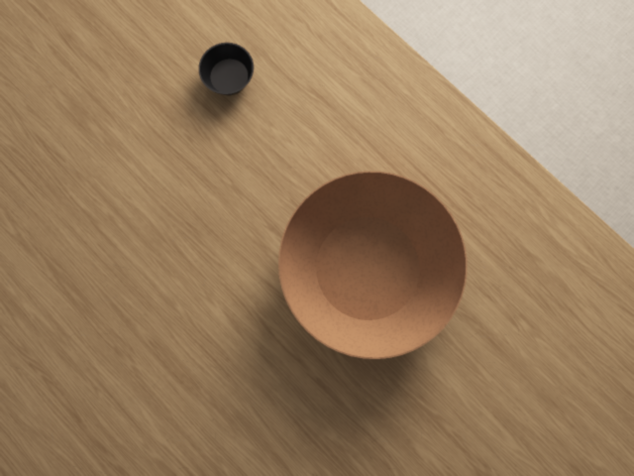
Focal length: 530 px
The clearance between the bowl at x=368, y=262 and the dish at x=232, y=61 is 0.201 m.
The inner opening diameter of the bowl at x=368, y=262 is 0.246 m.
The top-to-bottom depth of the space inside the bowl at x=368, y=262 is 0.070 m.
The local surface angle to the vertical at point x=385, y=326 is 51°.
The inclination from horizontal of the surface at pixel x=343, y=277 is 0°.
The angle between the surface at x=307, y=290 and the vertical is 48°.
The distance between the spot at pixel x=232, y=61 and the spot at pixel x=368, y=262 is 0.376 m.
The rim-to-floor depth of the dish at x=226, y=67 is 0.027 m.
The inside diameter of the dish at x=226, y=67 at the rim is 0.078 m.
